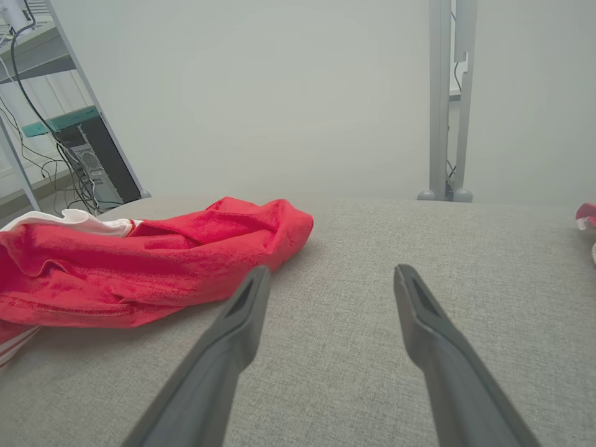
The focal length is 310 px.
Prompt: Which lies at the greater depth: pixel x=387, y=364 or the garment at x=141, y=267? Tell me briefly.
Response: The garment at x=141, y=267 is further away.

Prompt: what is distance of pixel x=333, y=150 to the camera
Round it. Tell me briefly.
Response: Roughly 0.73 meters.

Prompt: Give the depth of pixel x=230, y=272 relative to the camera. Round it. Tell me briefly.
Response: It's about 0.25 meters away.

Prompt: Looking at this photo, is pixel x=380, y=48 or pixel x=86, y=189 farther from where the picture was taken? Tell me briefly.
Response: The farther one is pixel x=86, y=189.

Prompt: Estimate how far from the lens pixel x=452, y=354 is. Round it. Tell me briefly.
Response: Close to 0.07 meters.

Prompt: How far from the camera would you say pixel x=114, y=63 is? Round it. Tell me briefly.
Response: Close to 0.91 meters.

